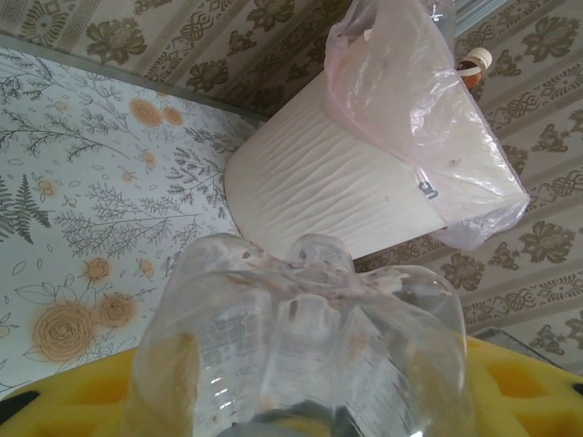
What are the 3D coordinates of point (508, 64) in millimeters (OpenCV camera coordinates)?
(344, -249, 564)

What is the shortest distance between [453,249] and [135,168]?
0.523 m

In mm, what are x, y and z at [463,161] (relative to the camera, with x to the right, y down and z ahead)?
(155, -53, 325)

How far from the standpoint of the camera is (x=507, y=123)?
22.34 inches

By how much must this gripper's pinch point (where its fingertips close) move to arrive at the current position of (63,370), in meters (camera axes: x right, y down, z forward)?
(-0.169, 0.075, 0.160)

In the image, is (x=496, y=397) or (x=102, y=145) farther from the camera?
(x=102, y=145)

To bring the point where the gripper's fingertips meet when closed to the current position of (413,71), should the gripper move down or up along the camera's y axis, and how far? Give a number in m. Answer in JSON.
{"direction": "up", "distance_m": 0.165}

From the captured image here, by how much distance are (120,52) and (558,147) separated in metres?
0.625

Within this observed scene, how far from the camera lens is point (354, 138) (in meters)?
0.367

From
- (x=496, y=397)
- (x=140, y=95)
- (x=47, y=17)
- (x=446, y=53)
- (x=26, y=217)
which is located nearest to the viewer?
(x=496, y=397)

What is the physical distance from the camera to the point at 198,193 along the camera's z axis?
0.437 metres

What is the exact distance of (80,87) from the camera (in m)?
0.370

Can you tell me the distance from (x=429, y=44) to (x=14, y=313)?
1.269 feet

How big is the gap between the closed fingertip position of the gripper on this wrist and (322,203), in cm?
32.7

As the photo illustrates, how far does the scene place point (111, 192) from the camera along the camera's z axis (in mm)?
346

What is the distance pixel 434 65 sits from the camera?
30.4cm

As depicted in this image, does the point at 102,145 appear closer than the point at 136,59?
Yes

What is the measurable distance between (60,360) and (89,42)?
34.0 centimetres

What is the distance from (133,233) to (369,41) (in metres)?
0.297

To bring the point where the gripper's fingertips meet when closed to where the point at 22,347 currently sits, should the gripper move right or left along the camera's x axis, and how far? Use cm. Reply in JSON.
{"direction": "left", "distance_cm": 19.0}

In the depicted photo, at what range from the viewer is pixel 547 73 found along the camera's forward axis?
1.754 feet

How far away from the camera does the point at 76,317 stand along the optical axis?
0.276 metres

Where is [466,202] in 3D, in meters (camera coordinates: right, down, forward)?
(0.173, -0.017, 0.355)

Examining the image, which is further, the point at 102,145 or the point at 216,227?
the point at 216,227

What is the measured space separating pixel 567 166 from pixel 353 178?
37.1cm

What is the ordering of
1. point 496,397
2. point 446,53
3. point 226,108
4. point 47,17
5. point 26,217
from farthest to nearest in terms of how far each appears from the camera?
point 226,108 → point 47,17 → point 446,53 → point 26,217 → point 496,397

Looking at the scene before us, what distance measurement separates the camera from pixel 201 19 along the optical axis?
0.428 metres
